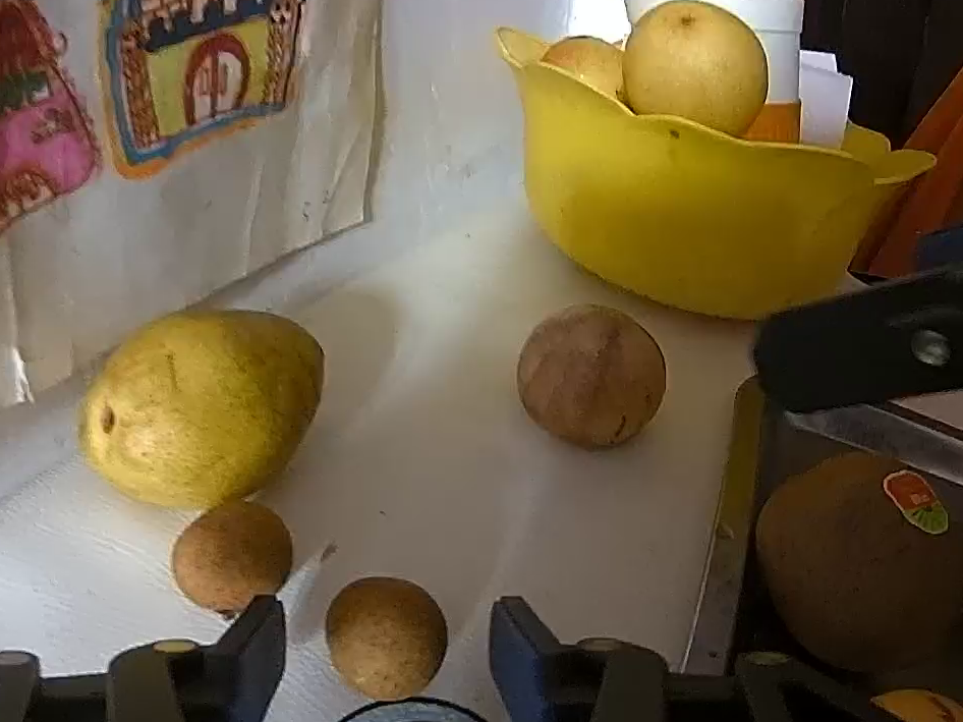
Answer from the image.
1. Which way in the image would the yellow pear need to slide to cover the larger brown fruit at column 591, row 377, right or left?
right
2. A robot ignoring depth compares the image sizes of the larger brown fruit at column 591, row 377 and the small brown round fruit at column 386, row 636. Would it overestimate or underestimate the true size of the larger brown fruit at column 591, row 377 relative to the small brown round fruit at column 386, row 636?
underestimate
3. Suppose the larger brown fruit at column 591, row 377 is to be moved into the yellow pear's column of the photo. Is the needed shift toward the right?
no
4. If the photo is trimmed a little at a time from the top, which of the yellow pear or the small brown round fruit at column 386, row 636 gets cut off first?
the yellow pear
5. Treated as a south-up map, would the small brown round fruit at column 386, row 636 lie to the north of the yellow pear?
yes
